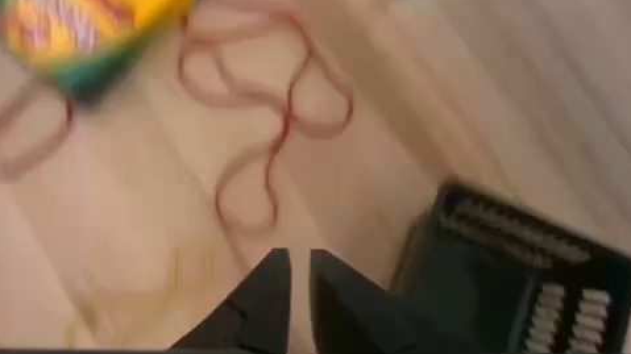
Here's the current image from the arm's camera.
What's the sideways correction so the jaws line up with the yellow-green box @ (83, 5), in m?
Left: 0.107 meters.
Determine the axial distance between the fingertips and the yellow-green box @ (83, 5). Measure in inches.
Approx. 5.8 inches.
